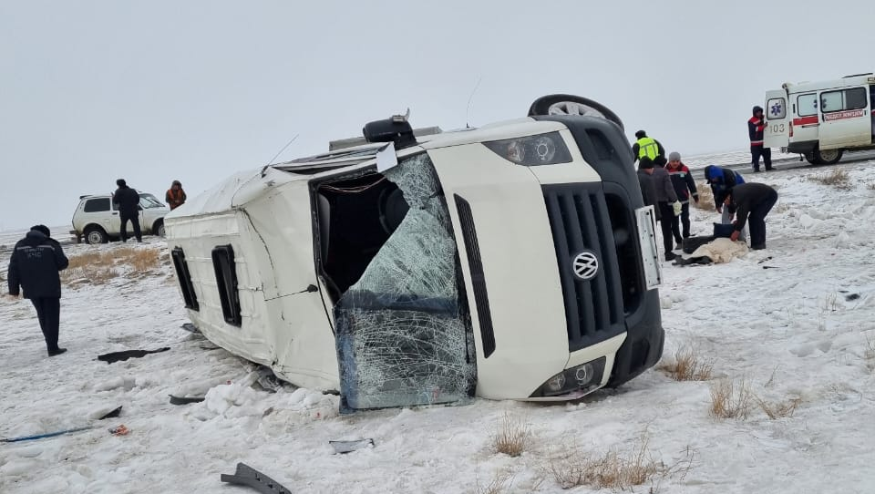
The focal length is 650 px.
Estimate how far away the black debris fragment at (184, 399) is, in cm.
503.9
